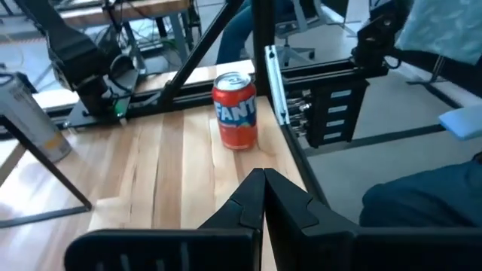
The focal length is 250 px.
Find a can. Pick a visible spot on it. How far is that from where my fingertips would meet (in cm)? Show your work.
Where the fingertips would meet: at (265, 180), depth ≈ 11.0 cm
Can: at (233, 89), depth ≈ 34.8 cm
Ahead = object depth − fingertip depth = 34.8 − 11.0 = 23.8 cm
Right of the fingertips ≈ -2.3 cm
Down from the fingertips ≈ -8.8 cm
Distance = √(ahead² + right² + down²) = √(23.8² + (-2.3)² + (-8.8)²) = 25.5 cm
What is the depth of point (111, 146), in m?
0.47
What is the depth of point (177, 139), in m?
0.47
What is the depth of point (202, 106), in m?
0.54
